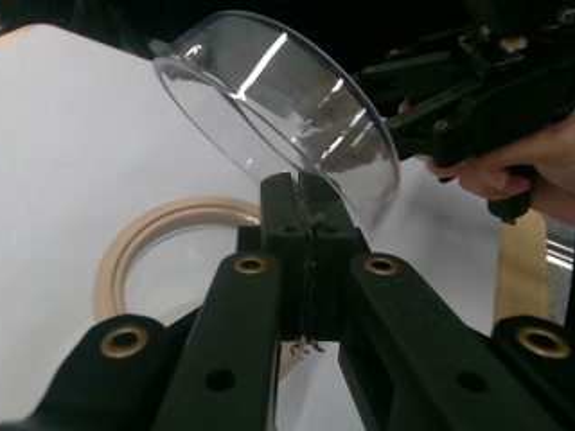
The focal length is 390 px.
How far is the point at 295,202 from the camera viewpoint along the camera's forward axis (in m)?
0.102

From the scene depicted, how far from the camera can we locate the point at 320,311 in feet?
0.289

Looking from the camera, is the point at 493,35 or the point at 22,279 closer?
the point at 493,35

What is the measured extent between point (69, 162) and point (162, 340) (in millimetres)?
280

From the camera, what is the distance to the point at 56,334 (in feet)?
0.677

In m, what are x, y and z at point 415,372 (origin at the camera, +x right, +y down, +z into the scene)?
(0.017, 0.021, 0.053)

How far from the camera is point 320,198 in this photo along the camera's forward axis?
0.106 meters

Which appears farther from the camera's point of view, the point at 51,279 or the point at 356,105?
the point at 51,279

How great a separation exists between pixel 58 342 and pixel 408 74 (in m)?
0.245

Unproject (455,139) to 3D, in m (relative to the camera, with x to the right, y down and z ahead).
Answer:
(0.073, -0.033, 0.174)

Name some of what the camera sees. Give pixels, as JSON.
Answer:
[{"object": "clear round lid", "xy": [274, 99]}]

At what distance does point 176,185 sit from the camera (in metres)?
0.290

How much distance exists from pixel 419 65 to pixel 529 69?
6.0 centimetres

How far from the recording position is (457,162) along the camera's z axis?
0.596 feet

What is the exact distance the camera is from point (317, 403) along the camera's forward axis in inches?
8.09

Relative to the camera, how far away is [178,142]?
1.059ft

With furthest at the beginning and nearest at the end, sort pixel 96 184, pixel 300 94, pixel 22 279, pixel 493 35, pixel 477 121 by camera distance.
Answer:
pixel 96 184 → pixel 22 279 → pixel 493 35 → pixel 477 121 → pixel 300 94

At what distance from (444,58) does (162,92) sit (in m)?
0.257
